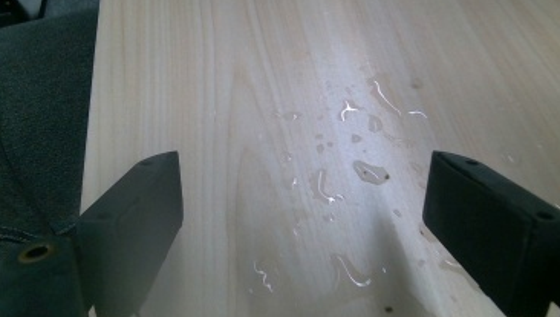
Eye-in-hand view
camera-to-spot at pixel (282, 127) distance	5.7 inches
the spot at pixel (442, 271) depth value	4.6 inches
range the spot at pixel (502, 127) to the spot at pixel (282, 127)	3.6 inches
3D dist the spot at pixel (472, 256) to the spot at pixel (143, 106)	5.5 inches
